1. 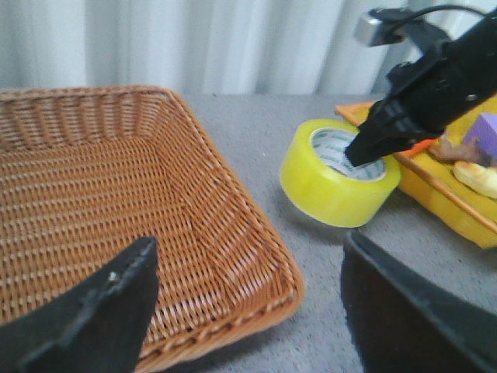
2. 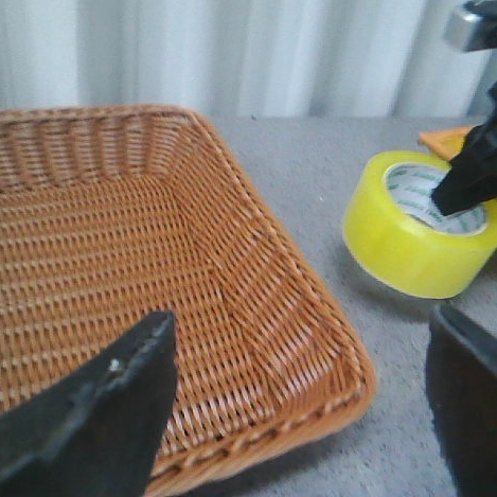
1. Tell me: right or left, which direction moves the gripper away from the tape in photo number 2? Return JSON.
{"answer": "left"}
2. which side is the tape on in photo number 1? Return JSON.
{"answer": "right"}
